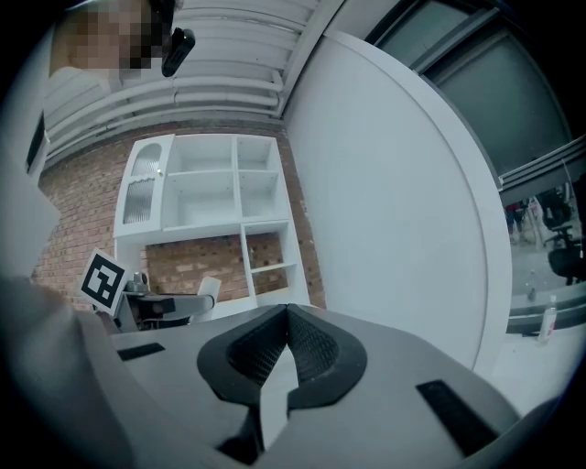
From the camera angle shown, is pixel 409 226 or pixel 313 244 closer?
pixel 409 226

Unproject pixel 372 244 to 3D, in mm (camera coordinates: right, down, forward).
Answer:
(409, 52, 656)

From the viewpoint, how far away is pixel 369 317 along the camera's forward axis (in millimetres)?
683

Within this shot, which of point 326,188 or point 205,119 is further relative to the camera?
point 205,119

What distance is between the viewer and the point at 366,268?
69.8 centimetres

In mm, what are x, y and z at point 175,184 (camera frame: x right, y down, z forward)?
(-696, -293, 649)

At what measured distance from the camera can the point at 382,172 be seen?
553 millimetres

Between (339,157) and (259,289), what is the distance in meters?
1.02

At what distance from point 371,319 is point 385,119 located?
1.06 m

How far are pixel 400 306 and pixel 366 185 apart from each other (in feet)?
2.04

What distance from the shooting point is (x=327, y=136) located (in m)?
0.83

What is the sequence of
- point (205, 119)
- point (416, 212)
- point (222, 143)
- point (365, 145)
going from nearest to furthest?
point (416, 212) → point (365, 145) → point (222, 143) → point (205, 119)

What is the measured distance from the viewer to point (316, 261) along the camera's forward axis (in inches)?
43.80

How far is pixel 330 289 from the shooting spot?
1.00 meters

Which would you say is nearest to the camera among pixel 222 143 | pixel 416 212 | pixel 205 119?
pixel 416 212

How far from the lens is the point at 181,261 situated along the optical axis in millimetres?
748

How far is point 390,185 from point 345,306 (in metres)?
0.79

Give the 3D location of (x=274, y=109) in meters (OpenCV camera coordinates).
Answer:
(-0.194, -1.297, 1.147)

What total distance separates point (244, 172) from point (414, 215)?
88.4 cm

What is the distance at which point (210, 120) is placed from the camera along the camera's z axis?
1041 mm

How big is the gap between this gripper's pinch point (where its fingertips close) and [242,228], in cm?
62.9

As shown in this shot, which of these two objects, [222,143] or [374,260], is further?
[222,143]

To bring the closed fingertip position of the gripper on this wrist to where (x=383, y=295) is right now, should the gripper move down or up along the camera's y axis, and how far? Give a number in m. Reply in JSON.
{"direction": "down", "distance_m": 0.265}

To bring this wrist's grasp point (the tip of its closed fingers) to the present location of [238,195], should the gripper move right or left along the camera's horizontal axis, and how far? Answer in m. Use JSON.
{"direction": "left", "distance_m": 0.289}

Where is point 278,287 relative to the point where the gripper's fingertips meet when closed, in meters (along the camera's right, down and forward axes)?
(-0.094, 0.330, 0.849)

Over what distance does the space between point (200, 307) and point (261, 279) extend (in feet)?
2.56

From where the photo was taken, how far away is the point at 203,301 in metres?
0.18
